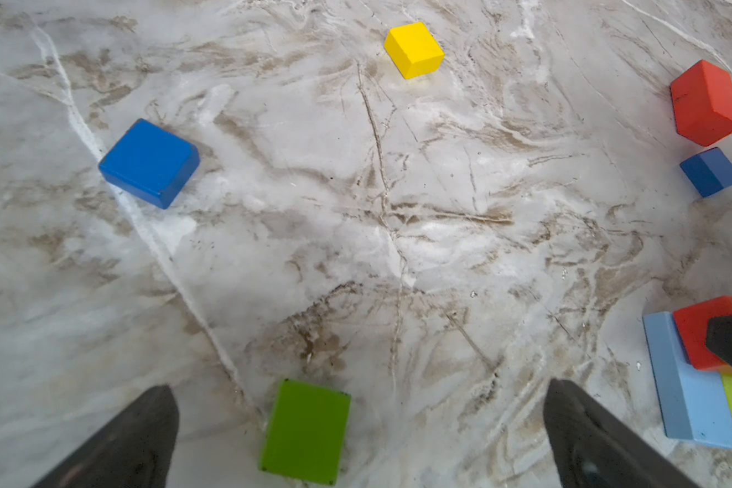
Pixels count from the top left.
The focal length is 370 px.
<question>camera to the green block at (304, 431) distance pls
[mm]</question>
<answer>143 mm</answer>
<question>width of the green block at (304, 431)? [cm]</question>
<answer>3.0 cm</answer>
